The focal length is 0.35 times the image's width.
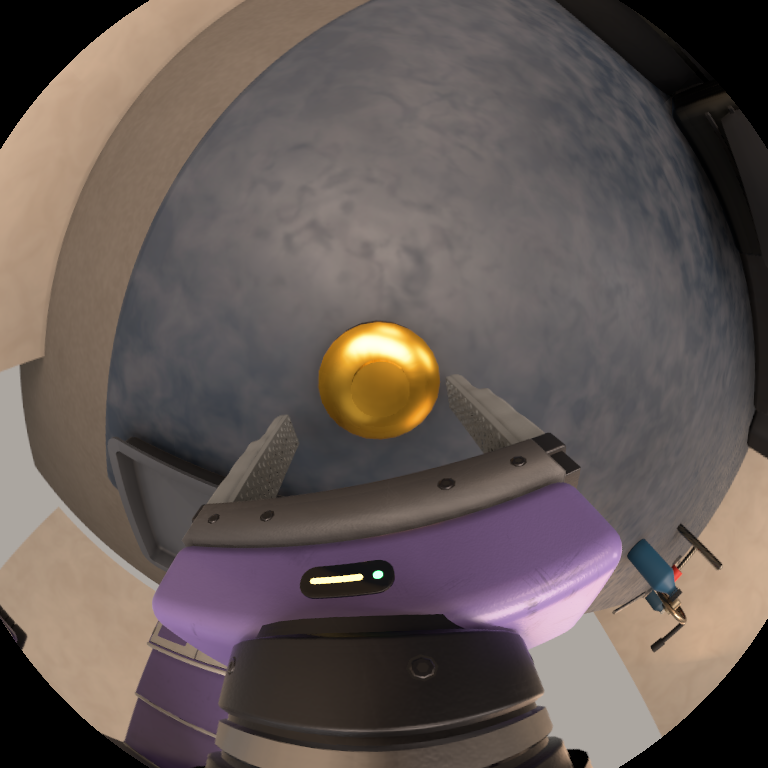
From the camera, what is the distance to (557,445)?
78mm

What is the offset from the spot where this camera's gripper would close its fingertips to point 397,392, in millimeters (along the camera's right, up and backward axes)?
(19, 13, 0)

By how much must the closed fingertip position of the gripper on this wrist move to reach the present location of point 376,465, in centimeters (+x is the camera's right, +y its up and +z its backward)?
(0.3, -5.5, -5.5)

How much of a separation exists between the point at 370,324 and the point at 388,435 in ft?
0.278

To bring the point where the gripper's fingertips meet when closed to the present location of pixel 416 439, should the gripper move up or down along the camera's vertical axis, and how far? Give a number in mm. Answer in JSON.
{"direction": "down", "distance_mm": 30}

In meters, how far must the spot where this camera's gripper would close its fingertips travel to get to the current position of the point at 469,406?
0.074

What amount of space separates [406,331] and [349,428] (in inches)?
3.29

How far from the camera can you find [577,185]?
170mm

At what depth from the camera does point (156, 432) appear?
8.57 inches

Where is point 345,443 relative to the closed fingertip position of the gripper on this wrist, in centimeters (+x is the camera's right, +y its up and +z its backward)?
(-2.3, -3.3, -4.6)

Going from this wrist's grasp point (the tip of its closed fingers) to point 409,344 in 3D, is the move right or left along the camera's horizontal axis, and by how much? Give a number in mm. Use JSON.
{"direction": "right", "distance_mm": 28}

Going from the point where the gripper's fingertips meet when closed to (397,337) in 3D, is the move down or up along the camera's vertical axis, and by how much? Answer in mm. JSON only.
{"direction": "up", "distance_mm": 51}

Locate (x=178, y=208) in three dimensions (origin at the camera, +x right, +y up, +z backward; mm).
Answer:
(-186, 159, -158)

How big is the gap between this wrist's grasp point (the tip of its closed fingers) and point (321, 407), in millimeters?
55

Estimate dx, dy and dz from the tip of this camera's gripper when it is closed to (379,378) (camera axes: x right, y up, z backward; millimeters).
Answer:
(7, 23, 4)

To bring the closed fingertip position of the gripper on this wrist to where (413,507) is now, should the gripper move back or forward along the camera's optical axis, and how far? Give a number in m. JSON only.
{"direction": "back", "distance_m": 0.125}

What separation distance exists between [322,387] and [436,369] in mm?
84

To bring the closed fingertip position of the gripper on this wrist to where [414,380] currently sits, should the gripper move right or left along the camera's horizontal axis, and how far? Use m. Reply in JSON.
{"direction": "right", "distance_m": 0.032}

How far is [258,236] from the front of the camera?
0.578 feet

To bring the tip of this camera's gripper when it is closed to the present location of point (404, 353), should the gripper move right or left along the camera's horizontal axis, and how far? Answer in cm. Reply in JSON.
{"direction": "right", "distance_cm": 2.4}
